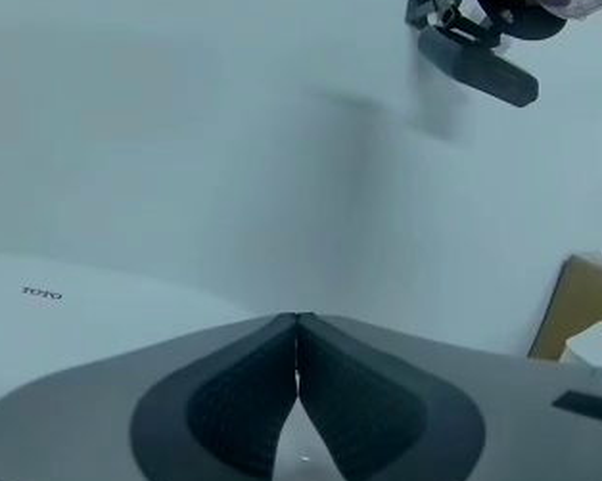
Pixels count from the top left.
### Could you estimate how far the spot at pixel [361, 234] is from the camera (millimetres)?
453 mm

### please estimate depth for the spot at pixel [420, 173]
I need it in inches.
18.1 in

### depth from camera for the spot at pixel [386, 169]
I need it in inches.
17.0 in

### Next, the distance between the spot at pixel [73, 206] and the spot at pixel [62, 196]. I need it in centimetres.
1.8 cm

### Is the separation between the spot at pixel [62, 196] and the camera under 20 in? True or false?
True

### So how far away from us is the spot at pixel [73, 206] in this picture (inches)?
11.8 in

